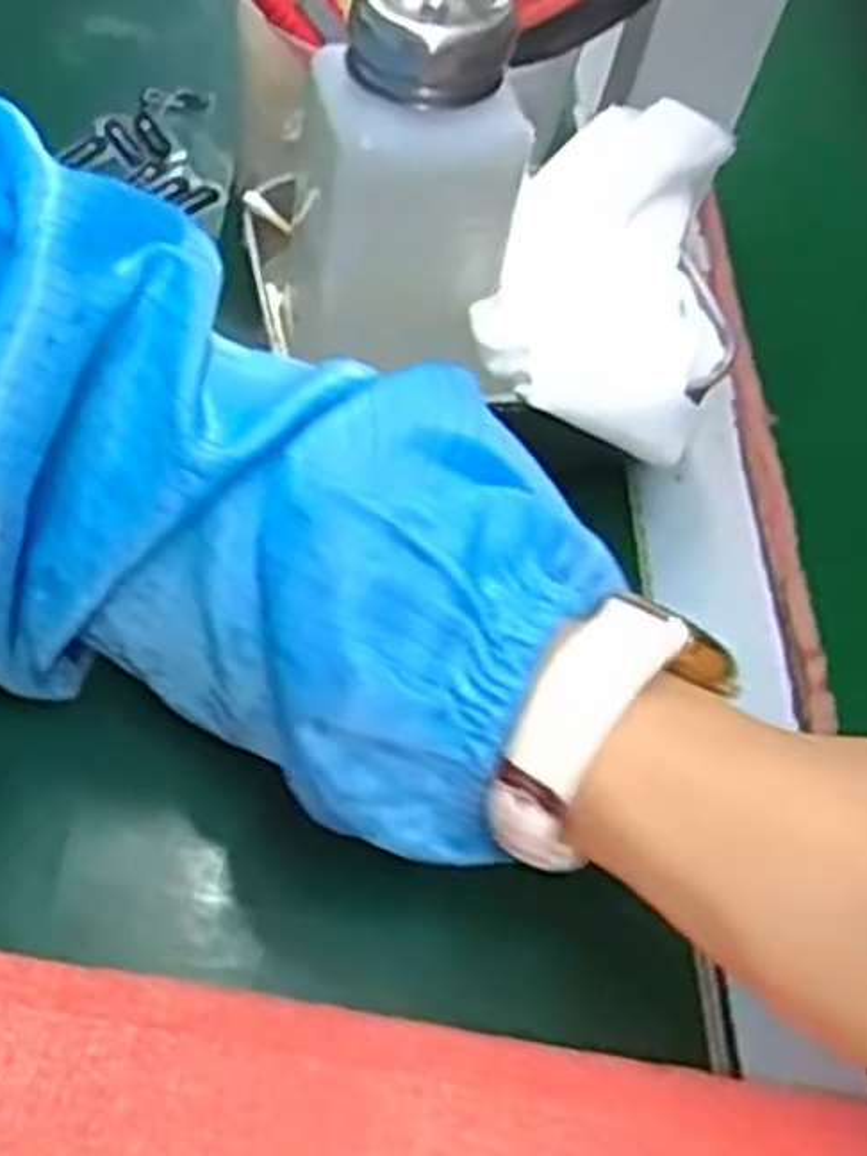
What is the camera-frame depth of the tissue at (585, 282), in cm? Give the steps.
Edges: (660, 99), (660, 467)
True size parallel to the image plane ≈ 10.7 cm
Apparent size = 467 − 99 = 368 px
Focal length ≈ 1240 px
Depth = focal length × true size / apparent size = 1240 × 10.7 / 368 = 36.1 cm
